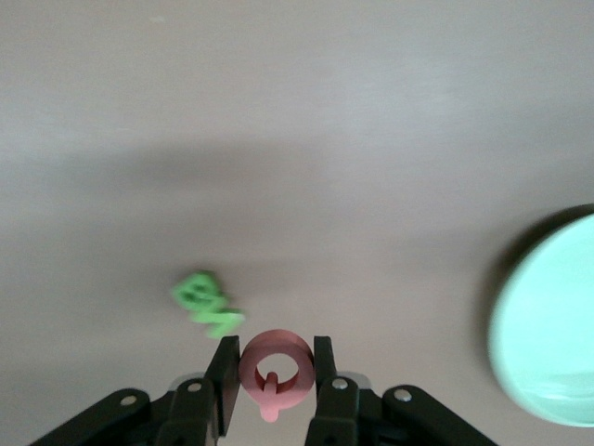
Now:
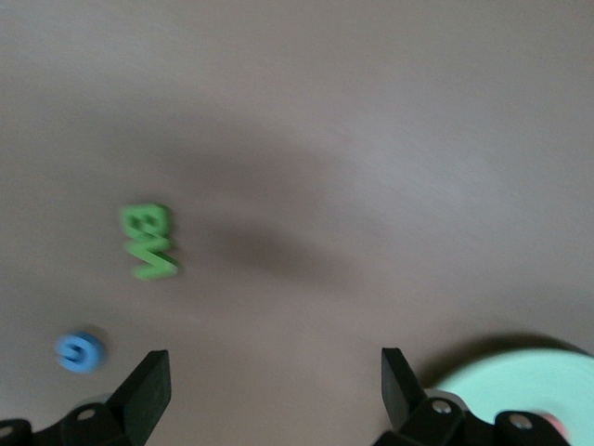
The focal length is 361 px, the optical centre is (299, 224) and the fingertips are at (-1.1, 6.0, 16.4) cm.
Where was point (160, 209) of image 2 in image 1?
[204, 276]
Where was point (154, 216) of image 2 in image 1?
[201, 284]
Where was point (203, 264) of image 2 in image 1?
[262, 300]
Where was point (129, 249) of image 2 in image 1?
[194, 319]
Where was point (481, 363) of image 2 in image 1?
[528, 259]
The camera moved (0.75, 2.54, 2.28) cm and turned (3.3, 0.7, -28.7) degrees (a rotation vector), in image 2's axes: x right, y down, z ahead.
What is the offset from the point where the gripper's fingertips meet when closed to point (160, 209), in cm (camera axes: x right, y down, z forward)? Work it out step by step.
Same point in image 1: (204, 276)
Lens distortion: small
Without the rotation = (204, 276) rotated by (-3.3, -0.7, 28.7) degrees = (180, 243)
Shift in y = 243 - 209 = 34 px
Pixels from centre = 243 - 224 = 19 px
Depth = (focal length × move down - pixels from centre × move ahead) / shift = (361 × 2.54 - 19 × 2.28) / 34 = (916.94 - 43.32) / 34 = 873.62 / 34 = 25.7 cm
Right of the camera = (x - centre x) × depth / focal length = (160 - 299) × 25.7 / 361 = -9.9 cm
Down from the camera = (y - centre y) × depth / focal length = (209 - 224) × 25.7 / 361 = -1.1 cm
Offset = (right, down, depth) - fingertips = (-9.9, -1.1, 25.7) - (-1.1, 6.0, 16.4) = (-8.8, -7.1, 9.3) cm
Between the fingers? no
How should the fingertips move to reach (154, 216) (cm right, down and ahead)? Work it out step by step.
Same point in image 1: (201, 284)
Lens distortion: small
Without the rotation = (201, 284) rotated by (-3.3, -0.7, 28.7) degrees = (174, 249)
Shift in y = 249 - 216 = 33 px
Pixels from centre = 249 - 224 = 25 px
Depth = (focal length × move down - pixels from centre × move ahead) / shift = (361 × 2.54 - 25 × 2.28) / 33 = (916.94 - 57) / 33 = 859.94 / 33 = 26.1 cm
Right of the camera = (x - centre x) × depth / focal length = (154 - 299) × 26.1 / 361 = -10.5 cm
Down from the camera = (y - centre y) × depth / focal length = (216 - 224) × 26.1 / 361 = -0.6 cm
Offset = (right, down, depth) - fingertips = (-10.5, -0.6, 26.1) - (-1.1, 6.0, 16.4) = (-9.4, -6.6, 9.7) cm
Between the fingers? no
